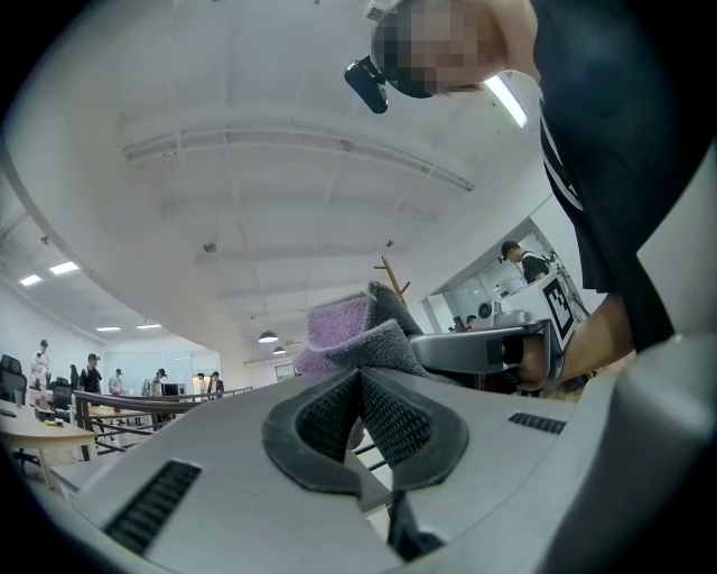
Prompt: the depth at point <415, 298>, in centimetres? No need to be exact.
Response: 512 cm.

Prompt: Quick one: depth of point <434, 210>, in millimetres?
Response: 3627 mm.

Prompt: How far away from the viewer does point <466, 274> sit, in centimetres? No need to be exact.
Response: 414 cm.

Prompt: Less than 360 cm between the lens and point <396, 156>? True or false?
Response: True.

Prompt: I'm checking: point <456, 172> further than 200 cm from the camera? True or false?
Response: True.

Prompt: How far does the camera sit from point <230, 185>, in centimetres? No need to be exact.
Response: 192 cm.

